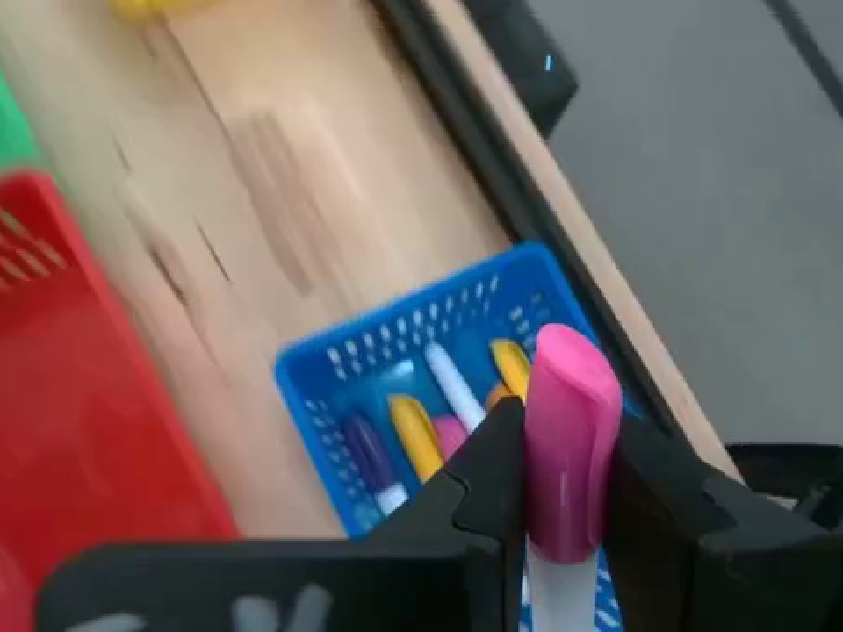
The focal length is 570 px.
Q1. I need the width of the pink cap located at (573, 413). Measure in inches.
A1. Roughly 0.5 inches.

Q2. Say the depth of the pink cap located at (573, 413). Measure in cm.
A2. Roughly 8.0 centimeters.

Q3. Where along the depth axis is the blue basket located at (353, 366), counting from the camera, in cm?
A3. Roughly 23.0 centimeters.

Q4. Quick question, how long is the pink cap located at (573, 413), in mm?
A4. Roughly 35 millimeters.

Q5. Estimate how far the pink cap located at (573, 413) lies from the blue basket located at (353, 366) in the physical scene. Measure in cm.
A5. Roughly 16.6 centimeters.

